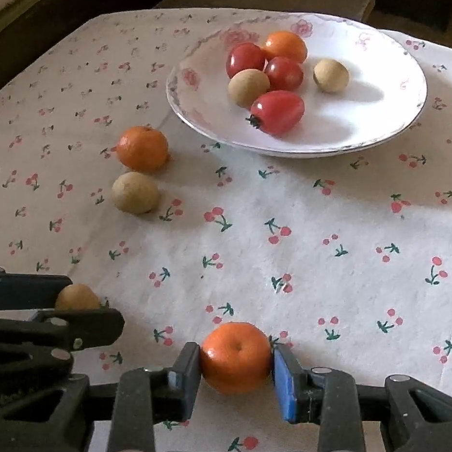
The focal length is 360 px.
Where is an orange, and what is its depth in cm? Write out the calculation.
Pixel: (235, 355)
Opposite edges: (235, 322), (235, 393)
Apparent span = 393 - 322 = 71 px
Physical span: about 2.9 cm
Distance from the camera = focal length * physical span / apparent span = 360 * 2.9 / 71 = 14.7 cm
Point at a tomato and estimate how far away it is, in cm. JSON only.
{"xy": [276, 112], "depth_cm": 21.4}
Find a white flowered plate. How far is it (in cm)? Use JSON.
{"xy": [383, 96], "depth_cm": 23.1}
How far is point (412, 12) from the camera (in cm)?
70.9
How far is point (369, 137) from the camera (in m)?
0.213
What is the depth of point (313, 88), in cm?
25.0
